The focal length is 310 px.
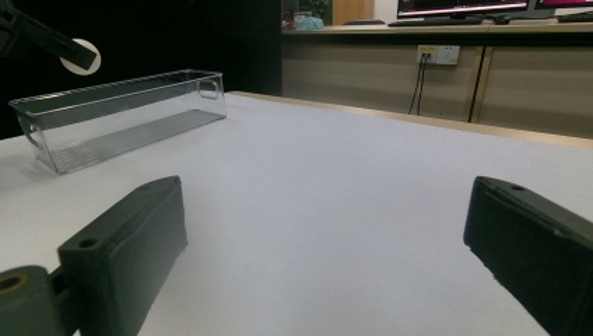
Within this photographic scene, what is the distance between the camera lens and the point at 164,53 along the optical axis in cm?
92.0

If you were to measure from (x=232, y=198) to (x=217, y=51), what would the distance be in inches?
35.83

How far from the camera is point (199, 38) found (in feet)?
3.266

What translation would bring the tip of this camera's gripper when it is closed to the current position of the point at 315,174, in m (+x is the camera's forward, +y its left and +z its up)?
(0.209, -0.012, 0.000)

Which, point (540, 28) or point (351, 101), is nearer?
point (540, 28)

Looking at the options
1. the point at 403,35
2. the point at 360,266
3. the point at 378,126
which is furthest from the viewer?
the point at 403,35

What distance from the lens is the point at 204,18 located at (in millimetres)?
995

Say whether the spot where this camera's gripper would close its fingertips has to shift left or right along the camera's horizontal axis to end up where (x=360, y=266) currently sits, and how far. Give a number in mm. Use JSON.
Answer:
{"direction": "right", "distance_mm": 34}

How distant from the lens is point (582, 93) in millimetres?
1177

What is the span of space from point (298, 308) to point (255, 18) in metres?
1.175

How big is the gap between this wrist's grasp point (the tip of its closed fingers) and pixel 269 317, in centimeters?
10.2

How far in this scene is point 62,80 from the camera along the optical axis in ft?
2.506

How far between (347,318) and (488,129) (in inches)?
16.41

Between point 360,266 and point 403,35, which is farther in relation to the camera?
point 403,35

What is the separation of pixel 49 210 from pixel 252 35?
102.4 centimetres

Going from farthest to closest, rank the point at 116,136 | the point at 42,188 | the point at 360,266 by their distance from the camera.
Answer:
the point at 116,136 > the point at 42,188 > the point at 360,266

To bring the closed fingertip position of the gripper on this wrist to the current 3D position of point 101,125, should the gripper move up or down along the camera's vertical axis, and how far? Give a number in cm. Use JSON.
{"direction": "up", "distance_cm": 5.7}

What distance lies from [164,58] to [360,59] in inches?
42.61

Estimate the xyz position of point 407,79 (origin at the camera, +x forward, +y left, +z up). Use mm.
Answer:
(1543, -568, 450)

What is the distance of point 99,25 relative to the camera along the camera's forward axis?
2.567ft

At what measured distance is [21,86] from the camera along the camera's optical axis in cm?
71.4

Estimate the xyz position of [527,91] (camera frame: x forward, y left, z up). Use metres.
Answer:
(1.279, -0.984, 0.322)

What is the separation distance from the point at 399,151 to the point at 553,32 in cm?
127.1

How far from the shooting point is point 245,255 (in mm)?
218

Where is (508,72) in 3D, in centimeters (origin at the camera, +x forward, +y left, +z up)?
(129.5, -91.2, 41.0)

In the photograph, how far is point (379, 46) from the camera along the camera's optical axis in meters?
1.571

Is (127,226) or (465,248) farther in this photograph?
(465,248)
